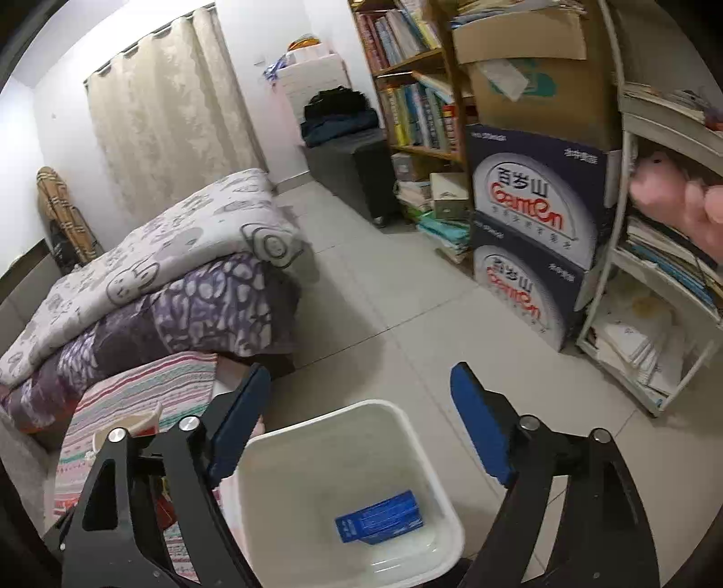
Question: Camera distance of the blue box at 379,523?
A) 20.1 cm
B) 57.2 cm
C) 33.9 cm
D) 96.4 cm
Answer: C

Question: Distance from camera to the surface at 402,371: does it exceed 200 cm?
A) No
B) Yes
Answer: A

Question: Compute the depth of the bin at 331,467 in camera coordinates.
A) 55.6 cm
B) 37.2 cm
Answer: B

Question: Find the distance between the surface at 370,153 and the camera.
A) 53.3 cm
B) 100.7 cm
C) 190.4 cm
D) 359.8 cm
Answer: B

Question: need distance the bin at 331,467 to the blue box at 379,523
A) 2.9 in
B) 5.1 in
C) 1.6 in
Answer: B

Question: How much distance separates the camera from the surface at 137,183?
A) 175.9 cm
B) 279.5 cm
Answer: A

